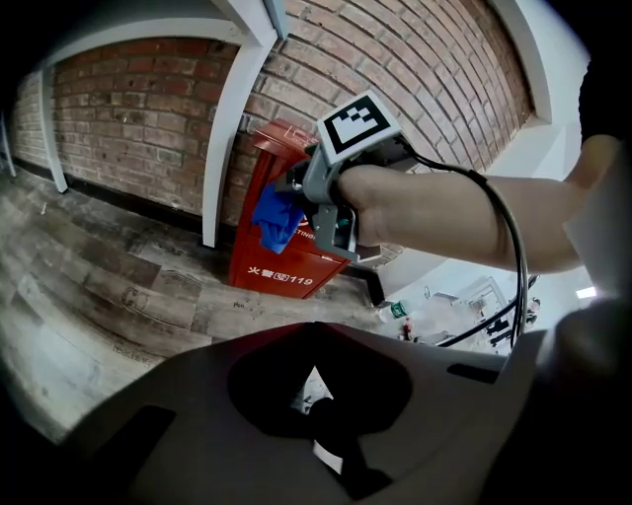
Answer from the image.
If I'm looking through this camera, how far away is the spot at pixel 371,181? (in mm) Format: JSON
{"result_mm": 114}
how far between the spot at pixel 371,181 and the spot at pixel 200,166
(in mm) Format: JSON
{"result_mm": 550}
Need the closer of the spot at pixel 319,290 and the spot at pixel 398,228 to the camera. Format: JSON
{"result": "spot at pixel 398,228"}
how far away is the spot at pixel 255,248 from the camera in this shot
(in mm) Format: JSON
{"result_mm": 376}
Which one's nearer, the spot at pixel 371,252 or the spot at pixel 272,318? Format: JSON
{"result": "spot at pixel 371,252"}
Depth estimate for the spot at pixel 200,166, please. (in mm) Format: JSON
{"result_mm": 383}
distance from the spot at pixel 398,228 to the spot at pixel 371,252? (in mm) Format: JSON
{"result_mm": 58}
Could you tell me how far apart the spot at pixel 272,318 and the spot at pixel 255,248 really are? (in mm) Format: JSON
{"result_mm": 325}
